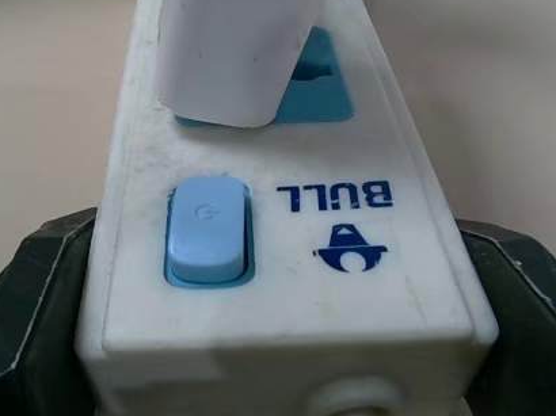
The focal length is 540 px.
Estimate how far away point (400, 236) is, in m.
0.08
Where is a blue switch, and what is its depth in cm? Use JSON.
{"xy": [206, 248], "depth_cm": 7.1}
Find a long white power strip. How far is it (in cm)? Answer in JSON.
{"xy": [357, 309], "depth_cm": 6.8}
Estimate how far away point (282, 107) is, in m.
0.10
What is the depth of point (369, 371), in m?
0.07
